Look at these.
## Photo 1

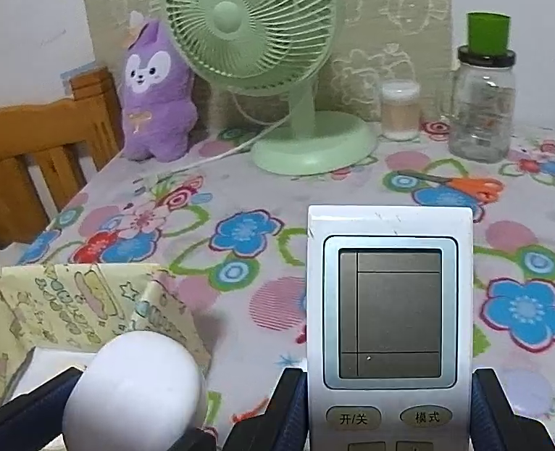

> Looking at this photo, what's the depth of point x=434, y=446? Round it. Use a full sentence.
Point x=434, y=446 has a depth from the camera of 10 cm.
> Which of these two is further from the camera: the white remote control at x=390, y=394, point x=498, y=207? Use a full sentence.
When the white remote control at x=390, y=394 and point x=498, y=207 are compared by camera distance, the farther is point x=498, y=207.
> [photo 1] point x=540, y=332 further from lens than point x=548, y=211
No
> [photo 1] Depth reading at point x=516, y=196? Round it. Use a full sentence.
Point x=516, y=196 is at a depth of 44 cm.
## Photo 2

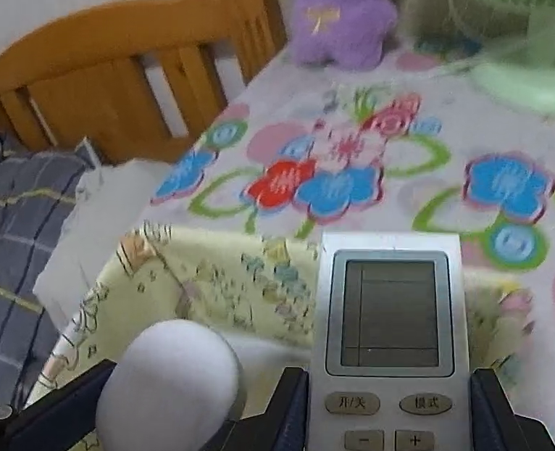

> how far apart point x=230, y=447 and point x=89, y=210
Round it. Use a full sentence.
The actual distance between point x=230, y=447 and point x=89, y=210 is close to 54 cm.
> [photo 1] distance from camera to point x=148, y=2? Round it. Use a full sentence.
The camera sees point x=148, y=2 at a depth of 64 cm.
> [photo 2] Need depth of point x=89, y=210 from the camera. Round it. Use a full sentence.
The depth of point x=89, y=210 is 57 cm.
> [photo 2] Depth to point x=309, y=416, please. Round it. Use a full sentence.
The camera sees point x=309, y=416 at a depth of 11 cm.
